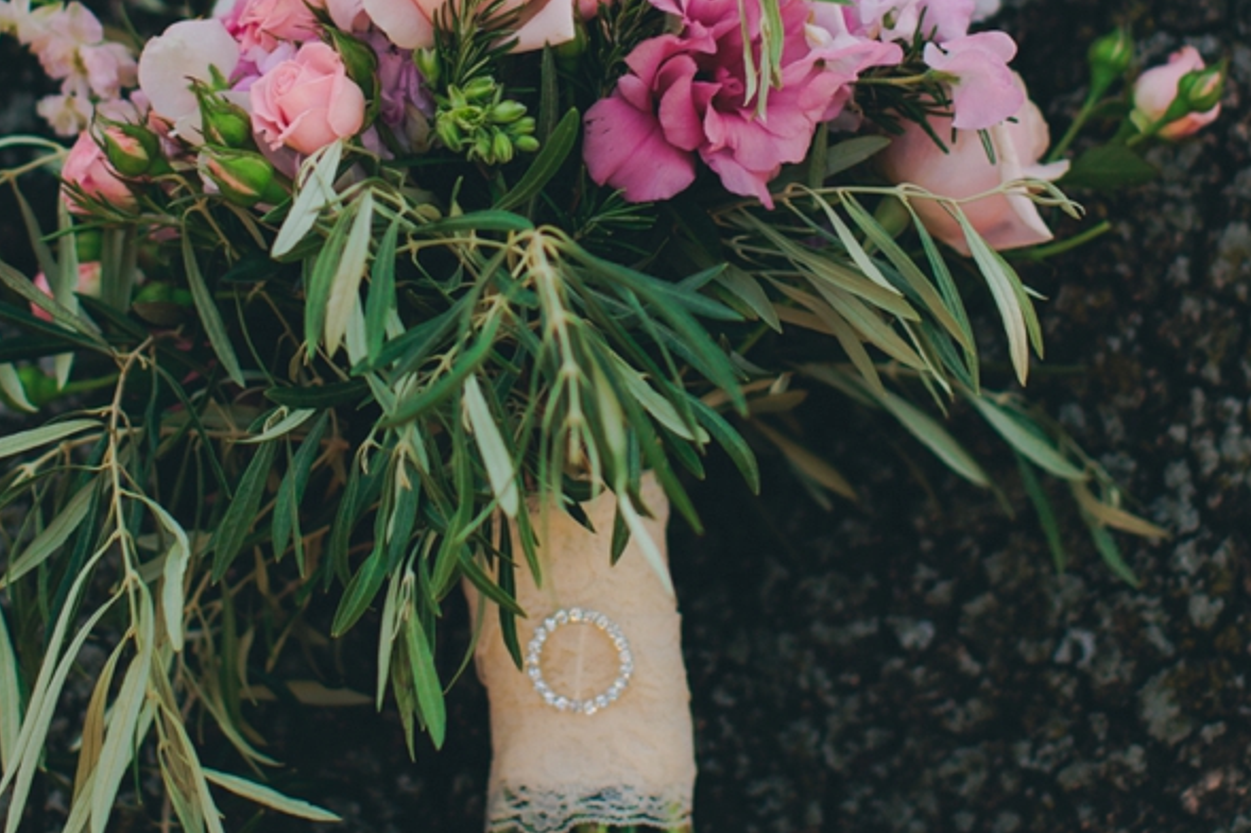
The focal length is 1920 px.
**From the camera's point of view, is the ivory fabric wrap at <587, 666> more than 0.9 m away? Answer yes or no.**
No

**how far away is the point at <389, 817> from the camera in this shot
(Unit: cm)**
58.3

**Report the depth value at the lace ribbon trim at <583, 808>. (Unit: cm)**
52.1

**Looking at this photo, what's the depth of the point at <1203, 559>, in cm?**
57.5

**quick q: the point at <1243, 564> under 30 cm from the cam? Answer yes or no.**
No

